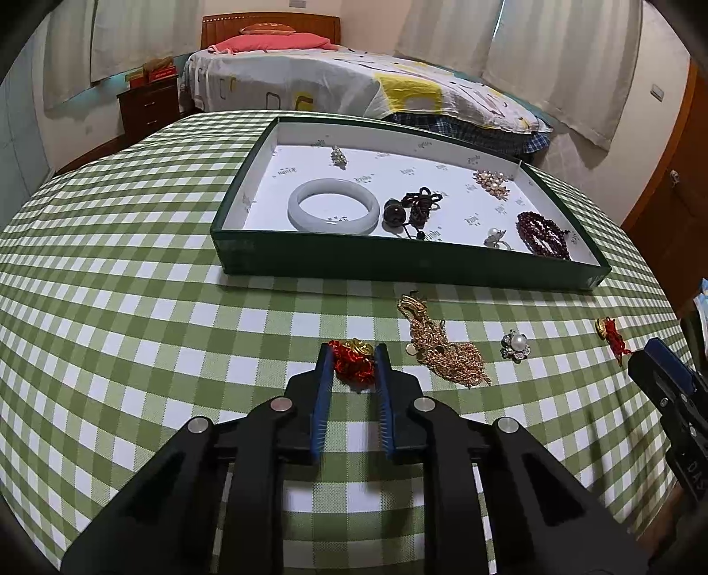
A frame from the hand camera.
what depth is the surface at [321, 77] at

Roughly 50.4 centimetres

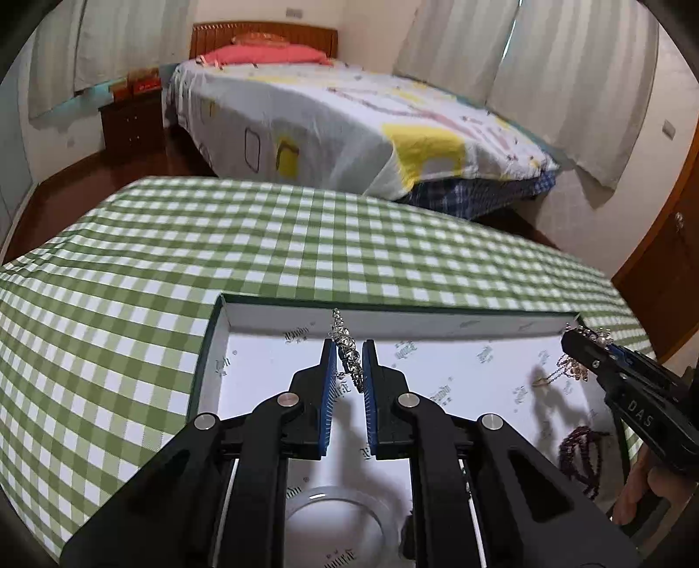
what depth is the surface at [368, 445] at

Roughly 13.7 centimetres

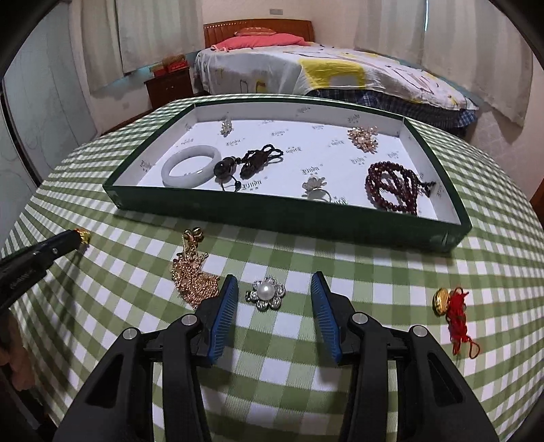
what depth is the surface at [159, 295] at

Roughly 12.4 centimetres

